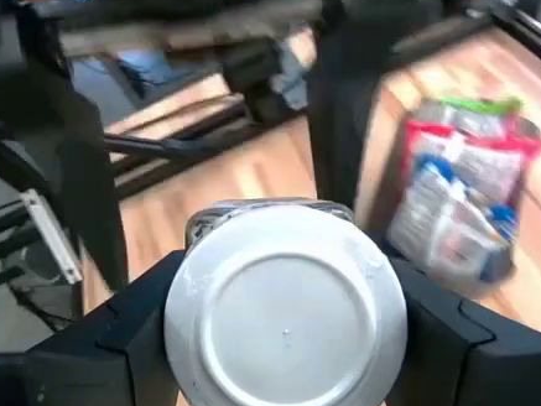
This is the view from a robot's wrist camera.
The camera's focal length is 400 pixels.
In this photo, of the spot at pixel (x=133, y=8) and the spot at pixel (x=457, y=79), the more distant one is the spot at pixel (x=457, y=79).
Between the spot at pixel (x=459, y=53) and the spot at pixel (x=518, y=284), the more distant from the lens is the spot at pixel (x=459, y=53).
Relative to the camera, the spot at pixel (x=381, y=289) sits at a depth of 7.3 centimeters.
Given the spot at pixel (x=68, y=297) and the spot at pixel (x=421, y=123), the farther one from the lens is the spot at pixel (x=68, y=297).
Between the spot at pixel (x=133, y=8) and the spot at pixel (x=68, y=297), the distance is 56.5 centimeters.
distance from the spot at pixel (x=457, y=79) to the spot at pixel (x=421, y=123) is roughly 23.0 centimeters
